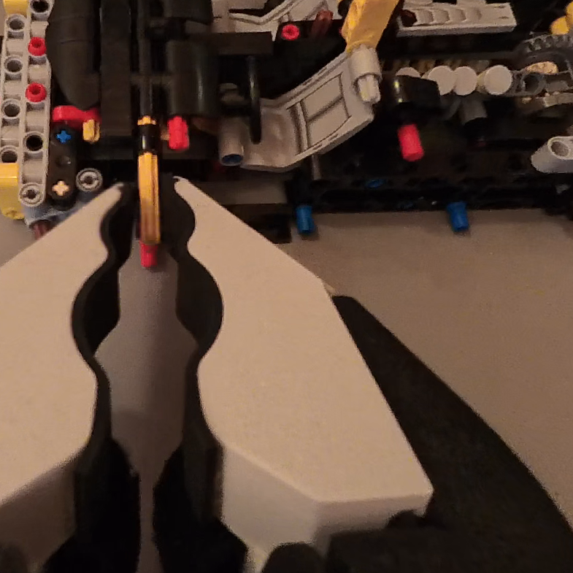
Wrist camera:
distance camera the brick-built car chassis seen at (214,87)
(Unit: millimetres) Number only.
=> 149
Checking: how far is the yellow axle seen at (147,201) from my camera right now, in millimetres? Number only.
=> 138
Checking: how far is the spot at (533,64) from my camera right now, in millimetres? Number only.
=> 195
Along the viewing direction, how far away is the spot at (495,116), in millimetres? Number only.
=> 188
